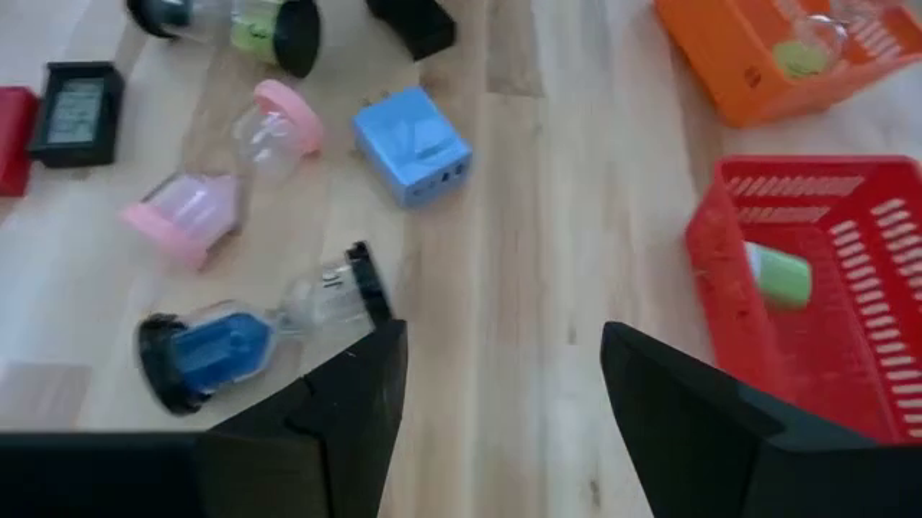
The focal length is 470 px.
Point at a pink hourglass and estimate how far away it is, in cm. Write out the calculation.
Pixel: (216, 182)
Opposite edges: (157, 245), (215, 176)
Span in the image = sqrt((215 - 157)^2 + (245 - 176)^2) = 90 px
Physical span ≈ 4.4 cm
Depth = focal length * physical span / span in the image = 470 * 4.4 / 90 = 23.0 cm
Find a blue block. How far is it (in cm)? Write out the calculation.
Pixel: (411, 144)
Opposite edges: (381, 98), (445, 190)
Span in the image = sqrt((445 - 381)^2 + (190 - 98)^2) = 112 px
Physical span ≈ 6.3 cm
Depth = focal length * physical span / span in the image = 470 * 6.3 / 112 = 26.4 cm
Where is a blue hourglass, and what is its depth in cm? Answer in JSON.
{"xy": [216, 346], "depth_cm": 19.6}
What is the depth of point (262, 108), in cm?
24.2
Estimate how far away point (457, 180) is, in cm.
27.1
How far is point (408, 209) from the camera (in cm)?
26.6
